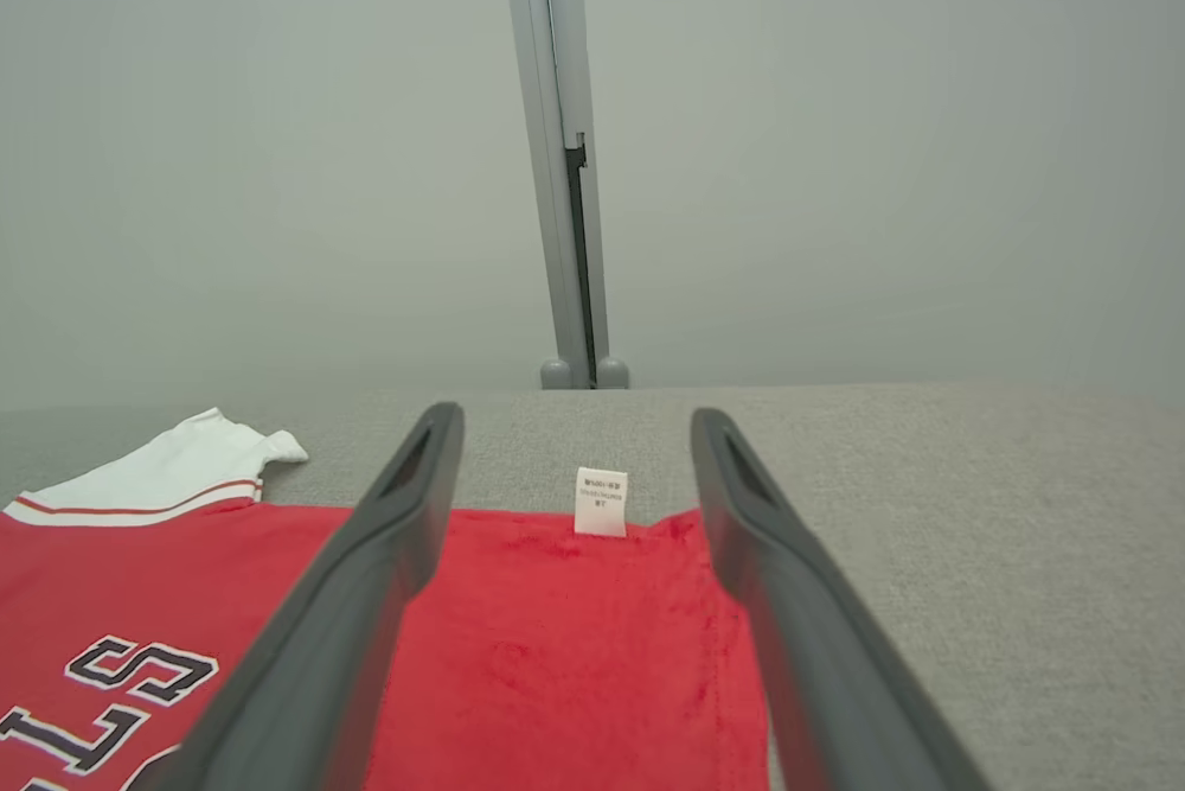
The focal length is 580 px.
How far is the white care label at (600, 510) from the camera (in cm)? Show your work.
Physical size ≈ 3.1 cm
Edge pixels: (600, 534), (602, 469)
Size in pixels = √((602 − 600)² + (534 − 469)²) = 65 px
Distance from the camera = focal length × physical size / size in pixels = 580 × 3.1 / 65 = 27.7 cm
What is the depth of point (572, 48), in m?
0.544
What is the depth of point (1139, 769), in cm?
17.2
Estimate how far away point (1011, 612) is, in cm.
22.5
